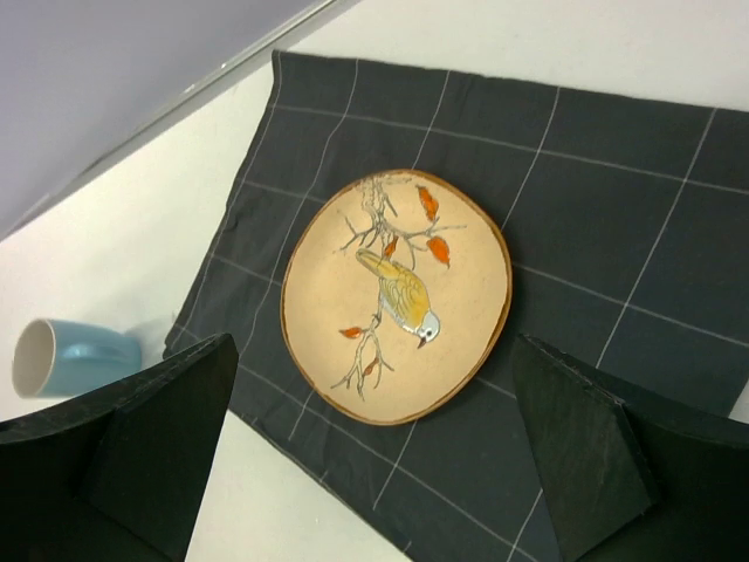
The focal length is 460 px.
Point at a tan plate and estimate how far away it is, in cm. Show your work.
Position in the image: (396, 295)
Edge pixels: (321, 393), (467, 197)
Size in pixels = sqrt((467 - 321)^2 + (393 - 197)^2) = 244 px
True size ≈ 19.3 cm
Distance from the camera = focal length * true size / size in pixels = 460 * 19.3 / 244 = 36.4 cm
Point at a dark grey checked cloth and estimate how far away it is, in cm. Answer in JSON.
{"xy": [617, 196], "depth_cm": 31.1}
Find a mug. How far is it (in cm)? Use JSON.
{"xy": [63, 357], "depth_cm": 44.7}
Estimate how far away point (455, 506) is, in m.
0.324
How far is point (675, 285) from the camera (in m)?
0.284
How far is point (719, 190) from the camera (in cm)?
28.2
